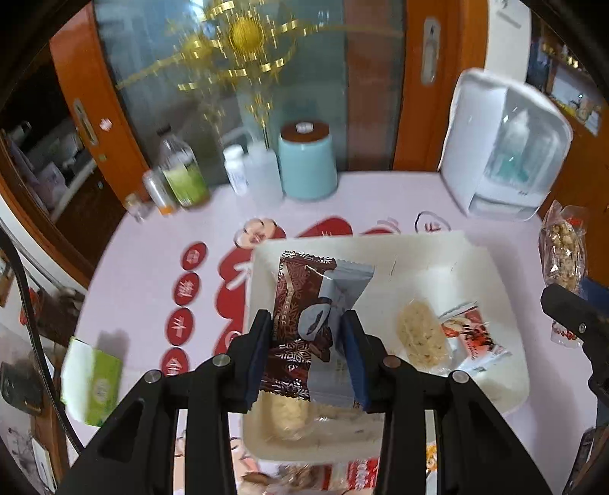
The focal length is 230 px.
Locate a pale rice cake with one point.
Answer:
[420,338]

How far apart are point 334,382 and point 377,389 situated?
38mm

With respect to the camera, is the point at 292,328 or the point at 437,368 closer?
the point at 292,328

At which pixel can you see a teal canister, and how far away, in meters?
[308,163], 0.384 meters

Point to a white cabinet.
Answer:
(502, 149)

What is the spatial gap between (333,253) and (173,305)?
0.891ft

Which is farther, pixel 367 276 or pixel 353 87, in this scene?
pixel 353 87

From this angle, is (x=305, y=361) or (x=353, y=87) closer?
(x=305, y=361)

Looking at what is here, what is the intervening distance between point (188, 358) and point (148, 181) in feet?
1.20

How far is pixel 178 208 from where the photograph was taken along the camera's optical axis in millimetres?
481

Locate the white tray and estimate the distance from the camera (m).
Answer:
[491,269], 0.239 m

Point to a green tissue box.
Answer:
(93,385)

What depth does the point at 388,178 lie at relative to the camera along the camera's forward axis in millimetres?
486

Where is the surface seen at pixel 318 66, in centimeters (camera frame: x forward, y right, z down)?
(34.1, 3.0, -37.0)

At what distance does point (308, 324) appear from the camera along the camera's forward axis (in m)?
0.11

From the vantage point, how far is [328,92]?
39.0 cm

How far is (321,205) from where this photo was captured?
446mm

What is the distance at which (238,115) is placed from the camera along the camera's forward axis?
415 millimetres

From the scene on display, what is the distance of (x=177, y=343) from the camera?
30.4 centimetres

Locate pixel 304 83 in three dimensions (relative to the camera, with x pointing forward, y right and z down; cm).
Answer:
(37.1, 0.4, -34.5)

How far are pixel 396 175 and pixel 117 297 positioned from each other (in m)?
0.67

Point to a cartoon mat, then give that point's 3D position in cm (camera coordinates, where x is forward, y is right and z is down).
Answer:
(213, 289), at (35.6, -14.3, 5.0)

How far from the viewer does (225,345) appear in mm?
300
